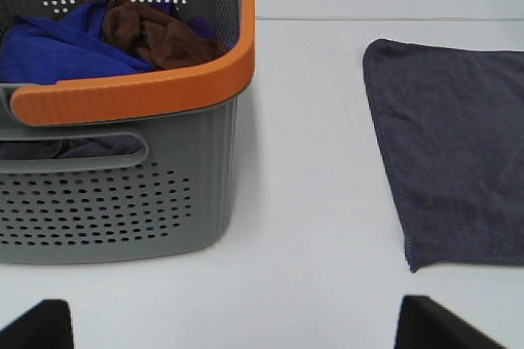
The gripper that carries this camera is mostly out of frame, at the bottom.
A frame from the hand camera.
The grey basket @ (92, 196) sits 258mm from the gripper's fingertips.
